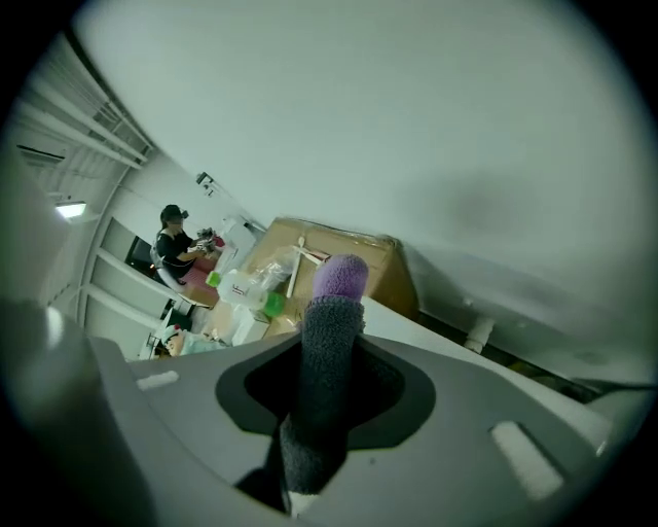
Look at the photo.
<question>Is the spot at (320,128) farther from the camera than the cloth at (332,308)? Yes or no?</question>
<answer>yes</answer>
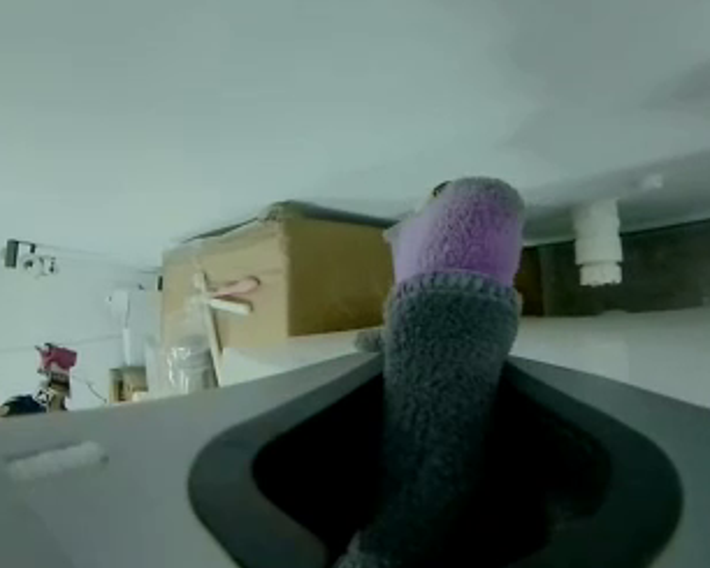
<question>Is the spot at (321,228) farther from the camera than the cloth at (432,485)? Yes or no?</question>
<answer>yes</answer>
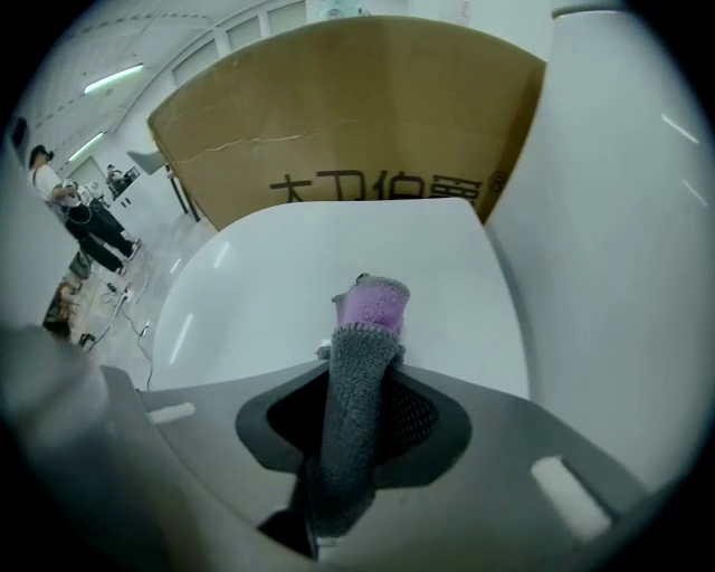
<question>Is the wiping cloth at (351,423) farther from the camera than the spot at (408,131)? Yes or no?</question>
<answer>no</answer>
